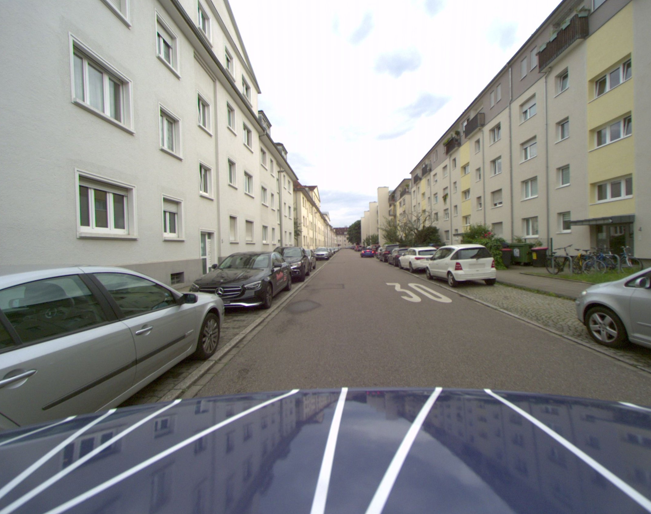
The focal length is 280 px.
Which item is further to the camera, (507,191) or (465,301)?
(507,191)

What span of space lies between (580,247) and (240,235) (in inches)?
755

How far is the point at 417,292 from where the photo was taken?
994cm

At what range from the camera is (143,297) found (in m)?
3.11

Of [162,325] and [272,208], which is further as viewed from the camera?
[272,208]

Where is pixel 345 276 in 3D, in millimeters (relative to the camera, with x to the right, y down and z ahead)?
(1171, 1066, 15680)

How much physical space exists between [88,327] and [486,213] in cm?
2793

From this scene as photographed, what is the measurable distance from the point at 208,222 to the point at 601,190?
785 inches

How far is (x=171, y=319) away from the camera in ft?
11.0

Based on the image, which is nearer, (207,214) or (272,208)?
(207,214)

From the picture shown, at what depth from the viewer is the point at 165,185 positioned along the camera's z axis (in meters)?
9.94

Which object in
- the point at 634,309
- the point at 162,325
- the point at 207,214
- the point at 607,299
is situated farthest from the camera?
the point at 207,214

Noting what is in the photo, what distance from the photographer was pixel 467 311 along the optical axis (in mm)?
6909

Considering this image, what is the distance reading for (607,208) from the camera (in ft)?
41.5

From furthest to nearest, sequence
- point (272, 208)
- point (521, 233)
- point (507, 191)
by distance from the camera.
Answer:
point (272, 208) > point (507, 191) > point (521, 233)

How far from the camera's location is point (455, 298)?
8.88m

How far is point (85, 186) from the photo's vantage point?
23.7ft

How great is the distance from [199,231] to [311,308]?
24.0ft

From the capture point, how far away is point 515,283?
33.5 feet

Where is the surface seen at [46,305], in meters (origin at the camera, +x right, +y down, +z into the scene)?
(-2.03, 0.35, 2.20)

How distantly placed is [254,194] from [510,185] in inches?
760

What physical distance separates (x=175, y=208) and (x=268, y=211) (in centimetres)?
1284

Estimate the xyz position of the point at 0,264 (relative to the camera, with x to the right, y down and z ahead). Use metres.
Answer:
(-5.77, 0.13, 5.41)
